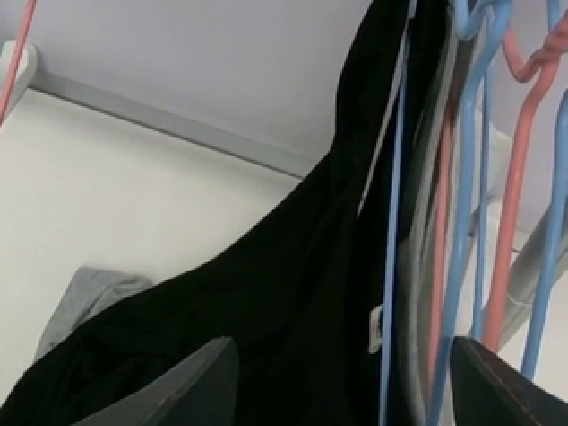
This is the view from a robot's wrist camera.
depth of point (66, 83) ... 68.8 centimeters
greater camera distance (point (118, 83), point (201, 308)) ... point (118, 83)
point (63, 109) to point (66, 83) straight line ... 3.3 centimeters
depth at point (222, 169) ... 63.3 centimeters
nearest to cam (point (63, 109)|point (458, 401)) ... point (458, 401)
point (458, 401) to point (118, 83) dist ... 59.1 centimeters
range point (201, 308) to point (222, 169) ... 16.1 centimeters
